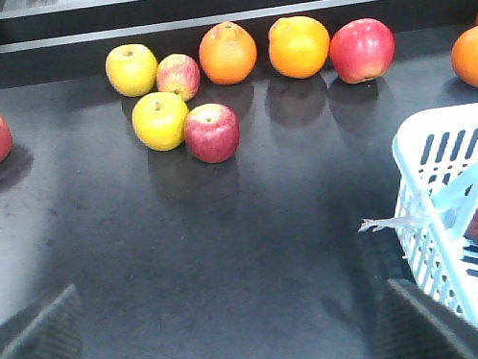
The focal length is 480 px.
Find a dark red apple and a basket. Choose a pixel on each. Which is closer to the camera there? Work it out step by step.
Dark red apple: at (210, 124), depth ≈ 61.2 cm
Basket: at (449, 267), depth ≈ 37.3 cm
Comparison: 37.3 < 61.2
Closer: basket
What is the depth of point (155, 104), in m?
0.645
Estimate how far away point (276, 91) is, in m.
0.740
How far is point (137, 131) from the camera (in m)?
0.649
